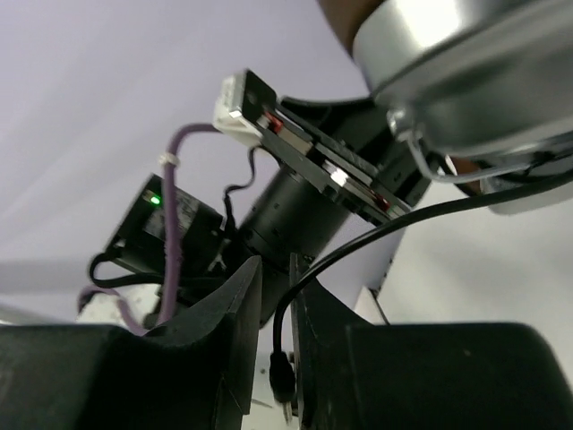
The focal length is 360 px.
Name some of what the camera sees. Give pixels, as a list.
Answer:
- thin dark cord (376, 236)

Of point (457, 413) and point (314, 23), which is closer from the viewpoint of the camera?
point (457, 413)

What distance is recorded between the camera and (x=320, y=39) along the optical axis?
2.000 feet

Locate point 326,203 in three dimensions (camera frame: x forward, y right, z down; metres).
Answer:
(0.217, 0.023, -0.008)

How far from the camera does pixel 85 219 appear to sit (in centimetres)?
66.5

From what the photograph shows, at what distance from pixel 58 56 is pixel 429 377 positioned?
0.743 metres

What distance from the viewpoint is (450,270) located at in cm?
44.1

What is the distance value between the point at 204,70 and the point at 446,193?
451 millimetres

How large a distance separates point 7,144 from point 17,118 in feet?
0.170

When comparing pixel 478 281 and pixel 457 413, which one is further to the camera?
pixel 478 281

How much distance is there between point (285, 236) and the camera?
220 millimetres

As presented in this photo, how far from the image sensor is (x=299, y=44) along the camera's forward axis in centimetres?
61.2

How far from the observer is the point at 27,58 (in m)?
0.588

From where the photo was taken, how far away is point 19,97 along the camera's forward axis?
1.982ft

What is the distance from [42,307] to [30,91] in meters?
0.416

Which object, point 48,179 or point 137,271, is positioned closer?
point 137,271

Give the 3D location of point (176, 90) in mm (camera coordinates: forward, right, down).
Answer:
(621, -196, -223)

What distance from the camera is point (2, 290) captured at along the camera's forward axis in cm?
69.6
